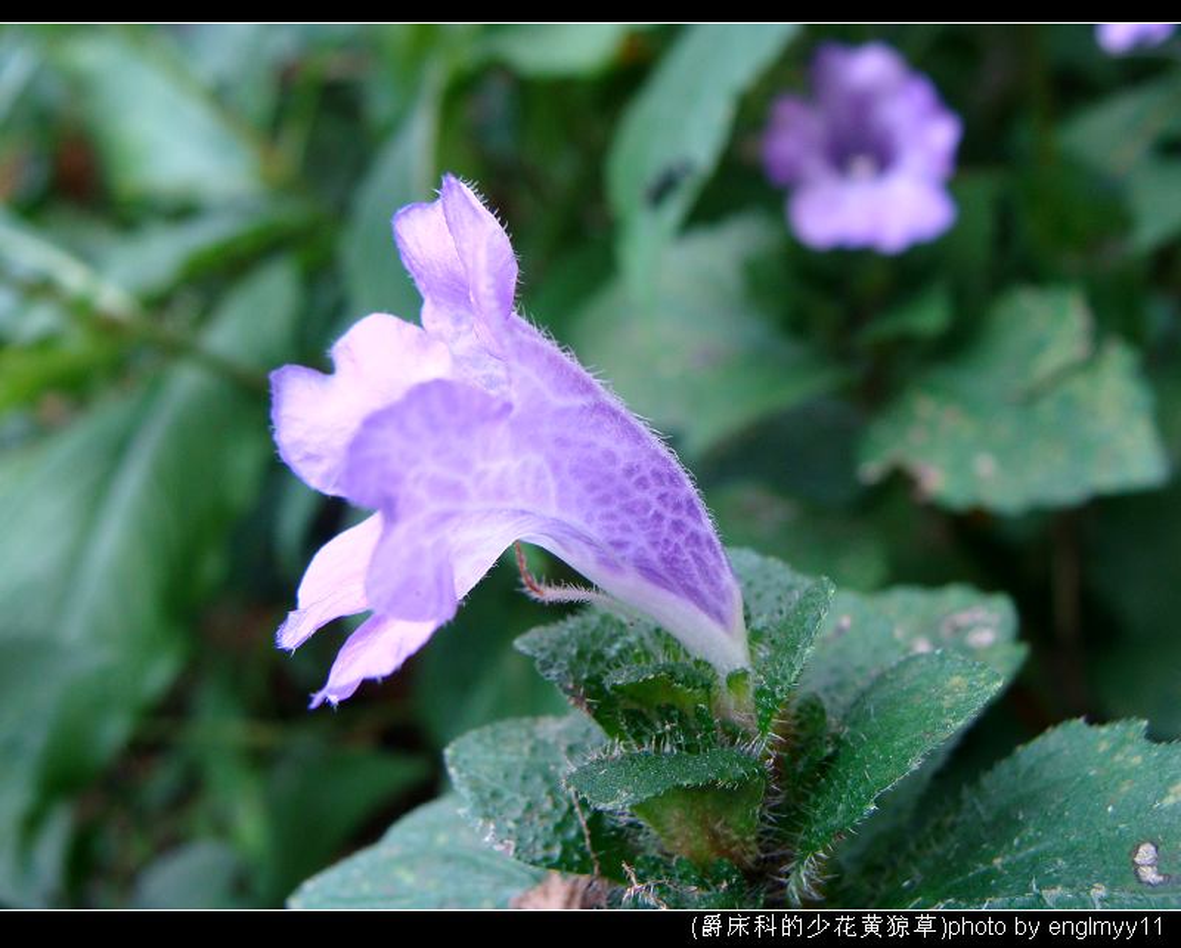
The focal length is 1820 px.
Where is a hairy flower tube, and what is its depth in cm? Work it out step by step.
Location: (484, 464)
Edges: (338, 344), (732, 668)
Apparent size = sqrt((732 - 338)^2 + (668 - 344)^2) = 510 px
Physical size ≈ 3.9 cm
Depth = focal length * physical size / apparent size = 1820 * 3.9 / 510 = 13.9 cm
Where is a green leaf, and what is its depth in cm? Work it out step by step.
Location: (1025, 414)
Edges: (862, 446), (1149, 393)
Apparent size = sqrt((1149 - 862)^2 + (446 - 393)^2) = 292 px
Physical size ≈ 3.8 cm
Depth = focal length * physical size / apparent size = 1820 * 3.8 / 292 = 23.7 cm
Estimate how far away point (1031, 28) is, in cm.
25.2
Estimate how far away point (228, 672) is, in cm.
30.5
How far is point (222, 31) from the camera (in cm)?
31.5
